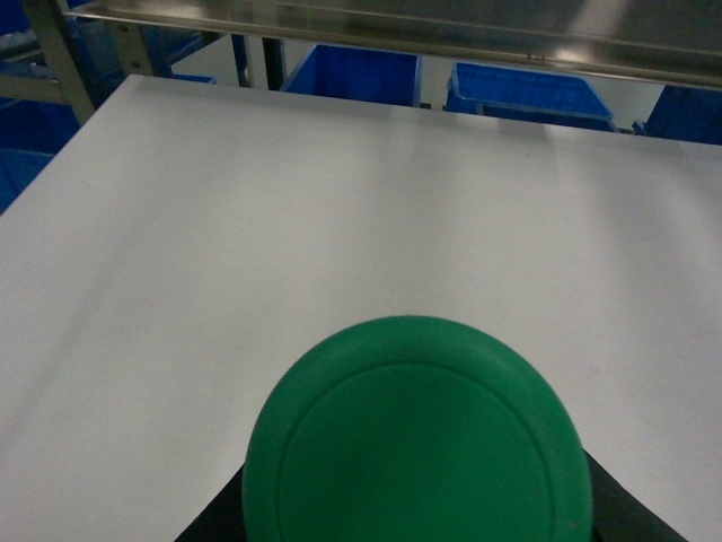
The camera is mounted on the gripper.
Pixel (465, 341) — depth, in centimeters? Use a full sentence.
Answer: The distance from the camera to pixel (465, 341) is 7.0 centimeters.
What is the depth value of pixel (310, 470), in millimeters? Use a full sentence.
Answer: From the lens, pixel (310, 470) is about 66 millimeters away.
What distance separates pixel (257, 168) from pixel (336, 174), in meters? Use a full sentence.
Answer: Taking depth into account, pixel (257, 168) and pixel (336, 174) are 0.081 meters apart.
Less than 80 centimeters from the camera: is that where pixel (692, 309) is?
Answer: yes
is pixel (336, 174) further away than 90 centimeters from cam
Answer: no
